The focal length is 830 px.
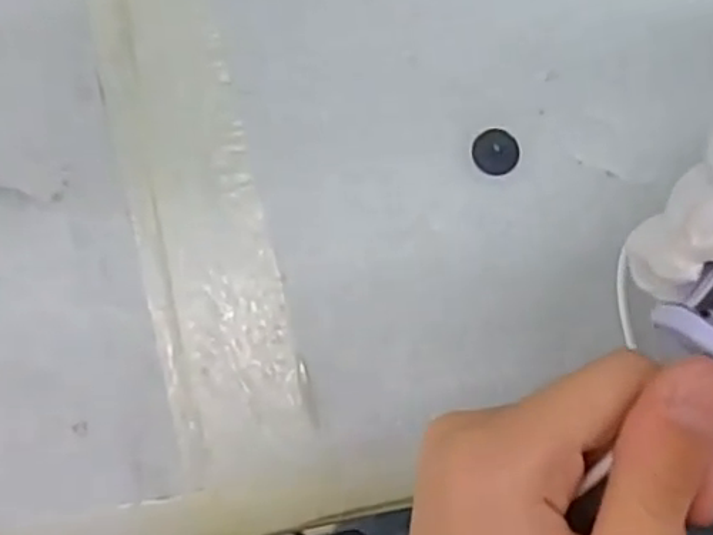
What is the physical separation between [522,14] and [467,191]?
0.206 ft

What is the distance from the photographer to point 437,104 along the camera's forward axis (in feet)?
0.89

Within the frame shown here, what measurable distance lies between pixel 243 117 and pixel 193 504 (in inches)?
4.79

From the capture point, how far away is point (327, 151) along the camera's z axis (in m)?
0.27

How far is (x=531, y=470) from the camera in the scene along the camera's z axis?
0.17 m

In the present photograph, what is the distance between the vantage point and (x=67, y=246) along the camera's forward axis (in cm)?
27.5

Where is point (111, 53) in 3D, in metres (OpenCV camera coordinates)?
(-0.075, -0.067, 0.281)

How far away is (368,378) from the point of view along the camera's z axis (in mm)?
265

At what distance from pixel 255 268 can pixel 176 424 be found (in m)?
0.05

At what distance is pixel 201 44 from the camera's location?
0.28 metres

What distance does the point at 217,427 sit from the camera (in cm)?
26.6

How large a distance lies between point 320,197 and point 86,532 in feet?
0.41

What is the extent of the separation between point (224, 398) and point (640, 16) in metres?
0.19

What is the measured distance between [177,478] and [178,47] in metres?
0.14

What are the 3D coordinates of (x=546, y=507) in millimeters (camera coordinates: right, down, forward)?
(40, 50, 168)

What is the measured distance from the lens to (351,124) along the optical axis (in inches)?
10.82

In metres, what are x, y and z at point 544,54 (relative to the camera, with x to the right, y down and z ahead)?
(0.063, -0.071, 0.271)

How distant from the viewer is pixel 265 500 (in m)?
0.26
